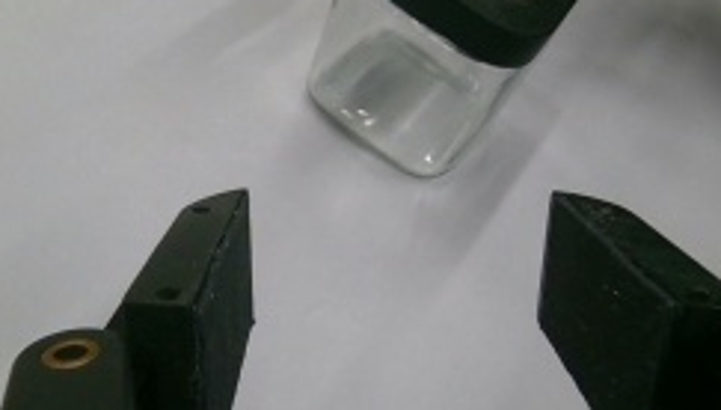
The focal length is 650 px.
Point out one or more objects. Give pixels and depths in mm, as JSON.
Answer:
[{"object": "jar", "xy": [431, 54], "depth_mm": 216}]

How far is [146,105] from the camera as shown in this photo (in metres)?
0.243

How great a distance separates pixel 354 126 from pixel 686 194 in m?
0.166

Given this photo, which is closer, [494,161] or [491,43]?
[491,43]

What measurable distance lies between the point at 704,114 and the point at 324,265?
0.791ft

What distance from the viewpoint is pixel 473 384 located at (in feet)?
0.713

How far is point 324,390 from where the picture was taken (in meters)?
0.200

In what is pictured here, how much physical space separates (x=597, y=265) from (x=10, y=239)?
17.8cm

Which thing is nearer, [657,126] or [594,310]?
[594,310]

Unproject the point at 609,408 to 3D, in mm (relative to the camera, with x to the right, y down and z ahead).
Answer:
(34, 28, 88)

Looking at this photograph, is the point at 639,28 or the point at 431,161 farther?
the point at 639,28

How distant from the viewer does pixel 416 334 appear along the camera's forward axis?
22.2 cm

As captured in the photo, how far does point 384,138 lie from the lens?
253mm

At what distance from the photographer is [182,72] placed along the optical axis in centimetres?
25.8

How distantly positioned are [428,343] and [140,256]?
0.331 feet

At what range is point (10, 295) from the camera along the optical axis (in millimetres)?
187

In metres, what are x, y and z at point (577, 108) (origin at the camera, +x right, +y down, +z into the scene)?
(0.105, -0.047, 0.320)

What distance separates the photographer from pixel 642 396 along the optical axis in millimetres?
80
